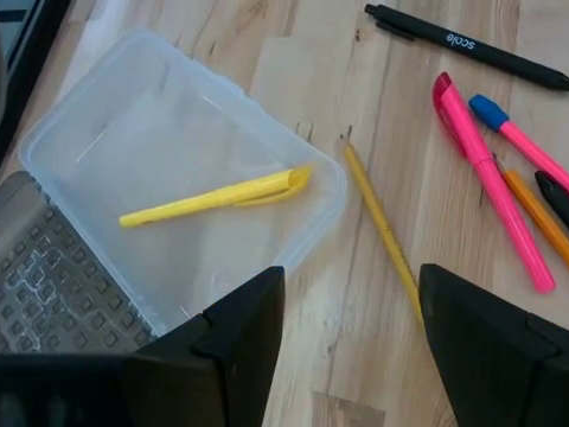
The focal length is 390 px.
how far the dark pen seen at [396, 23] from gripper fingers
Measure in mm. The dark pen seen at [396, 23] is located 215 mm from the end effector's fingertips.
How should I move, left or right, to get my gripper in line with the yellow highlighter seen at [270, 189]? With respect to the fingers, the yellow highlighter seen at [270, 189] is located on the left.
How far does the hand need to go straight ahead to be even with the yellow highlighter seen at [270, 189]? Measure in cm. Ignoring sideways offset, the yellow highlighter seen at [270, 189] is ahead of the fingertips along the gripper's pointing direction by 13.2 cm.
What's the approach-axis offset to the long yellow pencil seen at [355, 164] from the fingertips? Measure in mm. Along the gripper's pointing direction, the long yellow pencil seen at [355, 164] lies ahead of the fingertips by 140 mm.
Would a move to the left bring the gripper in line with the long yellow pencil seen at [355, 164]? No
